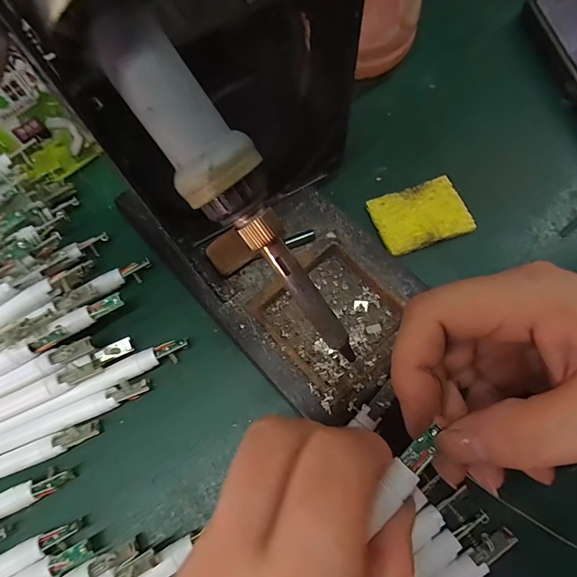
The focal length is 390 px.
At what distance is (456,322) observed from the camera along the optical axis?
134mm

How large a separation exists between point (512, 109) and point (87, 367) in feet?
1.089

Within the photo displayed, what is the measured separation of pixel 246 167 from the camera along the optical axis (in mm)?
100

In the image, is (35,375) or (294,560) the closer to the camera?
(294,560)

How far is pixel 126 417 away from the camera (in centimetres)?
22.1

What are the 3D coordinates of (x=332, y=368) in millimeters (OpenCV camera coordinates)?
(24, 44, 218)

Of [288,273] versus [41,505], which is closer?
[288,273]

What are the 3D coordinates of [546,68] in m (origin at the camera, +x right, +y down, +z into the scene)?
(0.184, -0.157, 0.281)

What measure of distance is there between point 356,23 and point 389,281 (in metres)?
0.126

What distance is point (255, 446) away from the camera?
0.120 m

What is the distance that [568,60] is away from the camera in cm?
27.0

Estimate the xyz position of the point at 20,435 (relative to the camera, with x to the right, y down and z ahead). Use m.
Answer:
(-0.144, 0.079, 0.212)

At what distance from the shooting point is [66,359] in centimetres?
21.5

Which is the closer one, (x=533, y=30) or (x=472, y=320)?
(x=472, y=320)

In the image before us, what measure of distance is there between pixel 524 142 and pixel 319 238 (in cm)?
17.4

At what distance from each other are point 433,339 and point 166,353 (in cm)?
14.8

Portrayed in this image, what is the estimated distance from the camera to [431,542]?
0.184m

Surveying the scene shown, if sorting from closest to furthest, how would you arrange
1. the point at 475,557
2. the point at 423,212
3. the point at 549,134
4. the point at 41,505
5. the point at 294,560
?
the point at 294,560 < the point at 475,557 < the point at 41,505 < the point at 423,212 < the point at 549,134

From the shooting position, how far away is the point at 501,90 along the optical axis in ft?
0.961

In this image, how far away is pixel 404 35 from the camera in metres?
0.265

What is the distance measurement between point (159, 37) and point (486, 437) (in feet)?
0.481

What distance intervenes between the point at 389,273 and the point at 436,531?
131 mm

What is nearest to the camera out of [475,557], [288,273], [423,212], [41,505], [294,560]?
[294,560]
